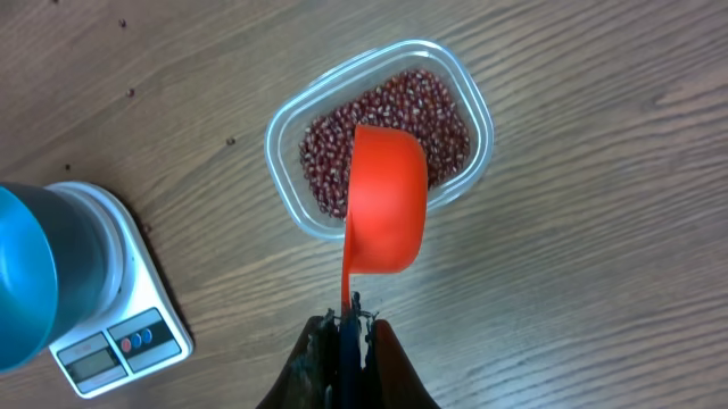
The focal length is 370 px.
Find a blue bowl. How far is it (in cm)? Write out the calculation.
Position in the image: (51, 256)
Endpoints: (52, 192), (52, 342)
Apparent size = 342 − 192 = 150 px
Real size ≈ 12.7 cm
Distance = focal length × real size ÷ apparent size = 370 × 12.7 ÷ 150 = 31.3 cm
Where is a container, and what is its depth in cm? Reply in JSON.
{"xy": [367, 69], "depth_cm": 27.1}
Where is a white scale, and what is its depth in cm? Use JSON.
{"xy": [130, 340], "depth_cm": 37.9}
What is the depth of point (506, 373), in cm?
32.8
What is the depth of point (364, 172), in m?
0.13
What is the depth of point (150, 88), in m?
0.38
